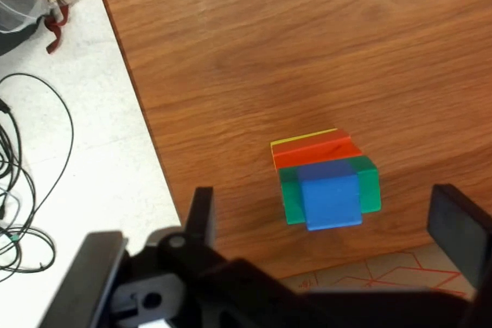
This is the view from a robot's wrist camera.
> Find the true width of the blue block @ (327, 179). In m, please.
Approximately 0.034 m.
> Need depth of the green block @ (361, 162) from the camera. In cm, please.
Approximately 26.0 cm.
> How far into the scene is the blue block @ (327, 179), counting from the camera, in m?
Approximately 0.238 m.
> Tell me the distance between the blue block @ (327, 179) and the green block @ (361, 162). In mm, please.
Approximately 35 mm.
